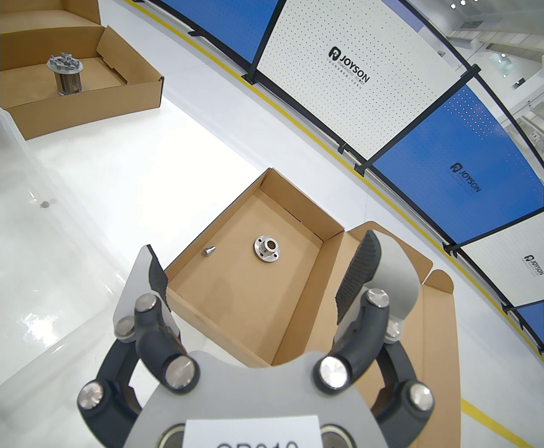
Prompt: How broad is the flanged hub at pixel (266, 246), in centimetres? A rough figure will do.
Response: I'd put it at 5 cm.

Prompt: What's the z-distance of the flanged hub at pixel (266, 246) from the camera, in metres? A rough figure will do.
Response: 0.38 m.

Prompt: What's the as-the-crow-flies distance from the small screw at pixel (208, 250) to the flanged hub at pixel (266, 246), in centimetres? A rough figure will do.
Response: They're about 10 cm apart.

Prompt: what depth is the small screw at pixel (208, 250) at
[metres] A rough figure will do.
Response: About 0.33 m.

